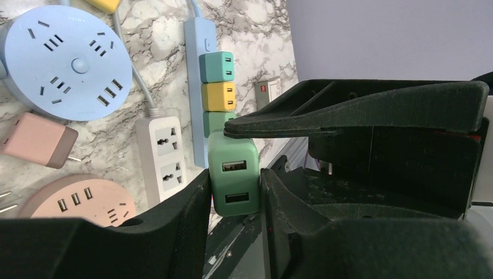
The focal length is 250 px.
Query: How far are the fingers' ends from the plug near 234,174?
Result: 1.9 centimeters
